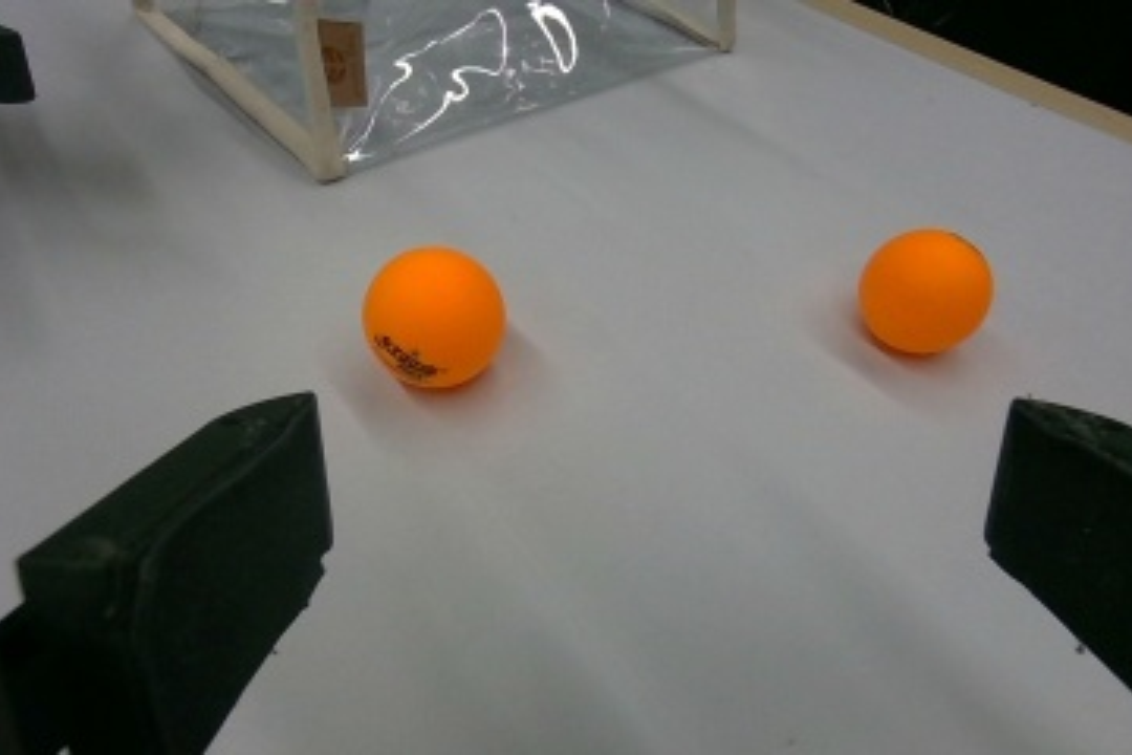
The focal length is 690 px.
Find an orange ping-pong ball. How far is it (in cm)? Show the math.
Location: (435, 313)
Edge pixels: (363, 316), (504, 316)
Span in pixels = 504 − 363 = 141 px
True span ≈ 3.8 cm
Depth = focal length × true span / span in pixels = 690 × 3.8 / 141 = 18.6 cm
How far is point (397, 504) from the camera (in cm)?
17.9
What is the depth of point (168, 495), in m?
0.061
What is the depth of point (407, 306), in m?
0.180
